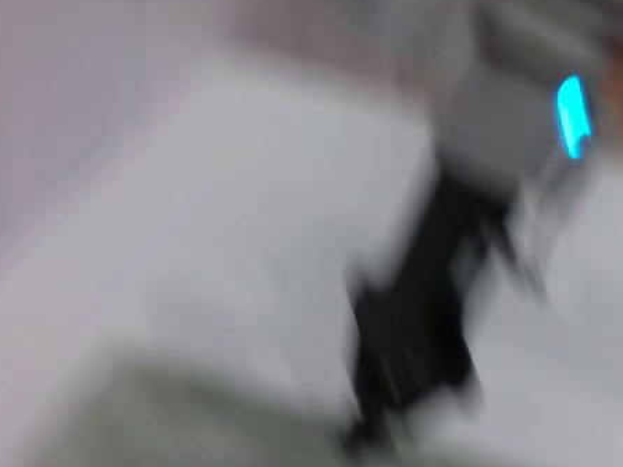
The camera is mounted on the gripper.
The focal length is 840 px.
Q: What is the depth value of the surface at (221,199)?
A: 48.6 cm
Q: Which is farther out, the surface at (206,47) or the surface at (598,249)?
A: the surface at (206,47)
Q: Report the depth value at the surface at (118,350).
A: 39.3 cm
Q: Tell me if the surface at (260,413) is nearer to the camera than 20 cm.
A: no
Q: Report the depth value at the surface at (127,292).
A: 42.0 cm
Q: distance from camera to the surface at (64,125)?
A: 51.5 cm
